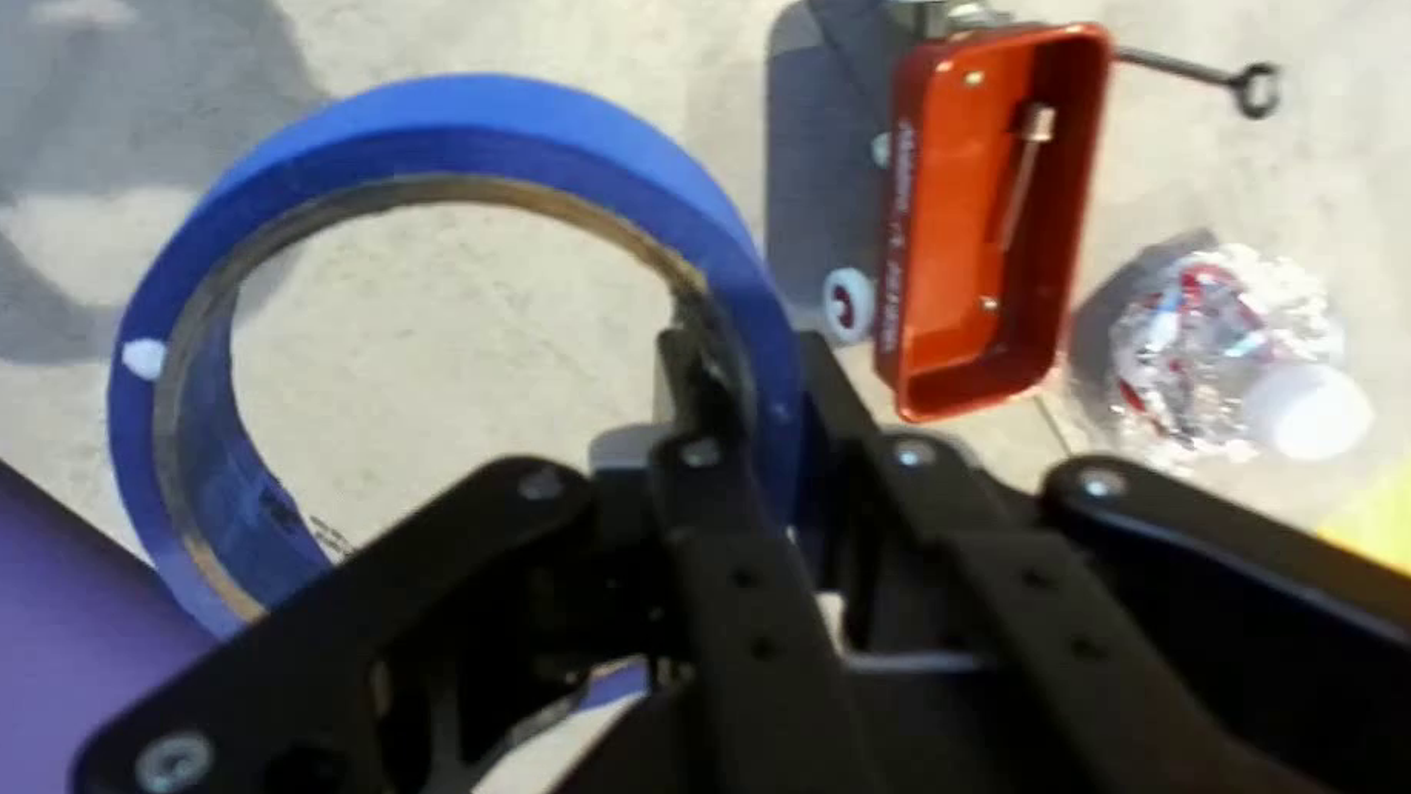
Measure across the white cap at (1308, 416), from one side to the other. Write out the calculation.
Physical span ≈ 2.7 cm
Edges: (1308, 363), (1308, 460)
Apparent span = 460 - 363 = 97 px
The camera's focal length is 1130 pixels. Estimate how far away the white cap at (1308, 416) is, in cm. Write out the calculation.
Distance = focal length * physical span / apparent span = 1130 * 2.7 / 97 = 31.5 cm
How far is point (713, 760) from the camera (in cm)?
7.7
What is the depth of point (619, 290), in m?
0.300
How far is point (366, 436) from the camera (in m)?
0.299
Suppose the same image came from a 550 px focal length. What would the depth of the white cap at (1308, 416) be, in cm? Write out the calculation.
Distance = focal length * physical span / apparent span = 550 * 2.7 / 97 = 15.3 cm
